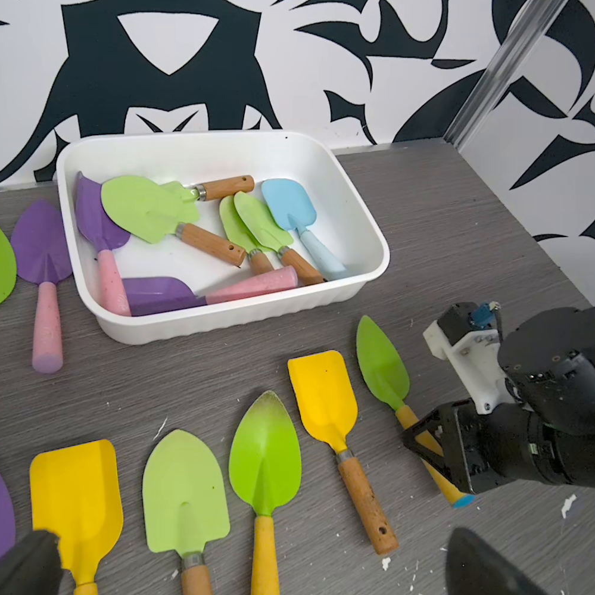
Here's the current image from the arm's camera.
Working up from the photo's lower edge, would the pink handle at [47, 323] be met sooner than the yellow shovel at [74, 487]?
No.
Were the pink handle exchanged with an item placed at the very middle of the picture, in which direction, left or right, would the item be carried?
Left.
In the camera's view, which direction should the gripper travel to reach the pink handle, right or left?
Left.
